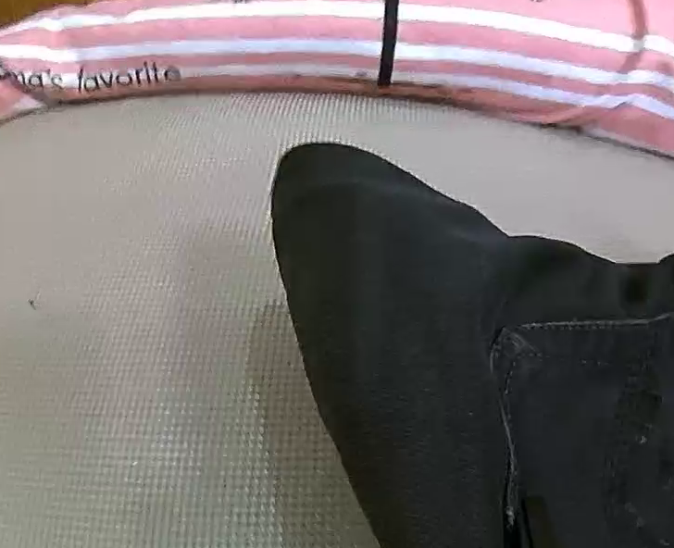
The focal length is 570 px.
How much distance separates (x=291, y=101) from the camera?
33.1 centimetres

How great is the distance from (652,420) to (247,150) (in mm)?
241

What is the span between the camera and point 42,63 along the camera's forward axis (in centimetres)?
32.1

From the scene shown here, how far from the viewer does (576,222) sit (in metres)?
0.272

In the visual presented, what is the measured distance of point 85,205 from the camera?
11.14 inches

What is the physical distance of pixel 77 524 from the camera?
0.573ft

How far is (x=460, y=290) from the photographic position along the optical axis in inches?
5.42

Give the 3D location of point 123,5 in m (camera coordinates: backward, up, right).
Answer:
(-0.322, 0.174, -0.145)

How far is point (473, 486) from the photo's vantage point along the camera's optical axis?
0.111 metres

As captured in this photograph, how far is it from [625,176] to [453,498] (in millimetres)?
262

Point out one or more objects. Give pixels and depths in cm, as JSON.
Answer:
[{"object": "black pants", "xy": [617, 404], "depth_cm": 14.0}, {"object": "pink striped pillow", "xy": [468, 33], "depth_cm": 29.0}, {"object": "beige mattress", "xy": [6, 404], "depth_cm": 20.7}]

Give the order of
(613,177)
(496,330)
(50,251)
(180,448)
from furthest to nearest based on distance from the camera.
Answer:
(613,177) > (50,251) > (180,448) > (496,330)

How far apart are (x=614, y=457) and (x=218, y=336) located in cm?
15.6

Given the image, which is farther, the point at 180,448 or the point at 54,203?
the point at 54,203

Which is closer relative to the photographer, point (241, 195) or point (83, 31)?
point (241, 195)

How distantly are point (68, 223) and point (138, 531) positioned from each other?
167 mm

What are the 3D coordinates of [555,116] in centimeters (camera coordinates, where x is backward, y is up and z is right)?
(-31.3, 9.7, 12.5)

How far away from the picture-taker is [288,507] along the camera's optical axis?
0.179 meters
